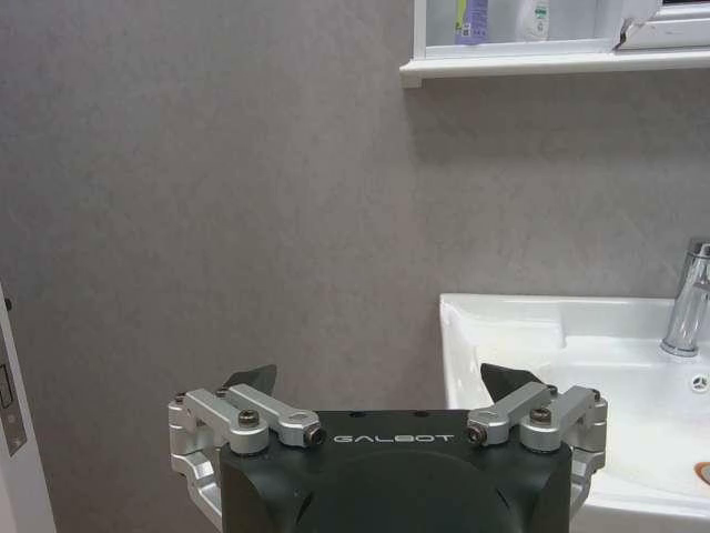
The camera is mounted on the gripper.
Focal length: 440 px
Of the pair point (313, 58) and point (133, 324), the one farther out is point (133, 324).
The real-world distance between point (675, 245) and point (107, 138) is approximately 105.2 cm.
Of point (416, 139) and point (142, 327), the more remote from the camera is point (142, 327).
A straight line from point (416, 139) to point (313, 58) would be 22.5 cm long.
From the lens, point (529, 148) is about 73.8 cm away.
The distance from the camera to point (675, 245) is 74.6 cm.
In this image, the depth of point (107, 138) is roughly 83.5 cm.
